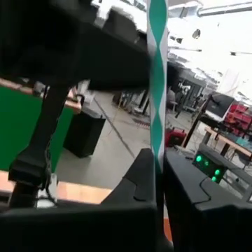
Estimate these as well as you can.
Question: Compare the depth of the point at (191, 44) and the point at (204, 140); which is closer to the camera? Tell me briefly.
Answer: The point at (204, 140).

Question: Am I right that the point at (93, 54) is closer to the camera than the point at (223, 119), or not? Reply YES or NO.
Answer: YES

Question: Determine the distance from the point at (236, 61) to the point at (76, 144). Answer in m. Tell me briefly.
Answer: Around 3.93 m.

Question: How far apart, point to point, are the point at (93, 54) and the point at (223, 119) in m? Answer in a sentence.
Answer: It's about 3.96 m.

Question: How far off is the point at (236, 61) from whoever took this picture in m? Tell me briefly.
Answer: Estimated at 4.77 m.

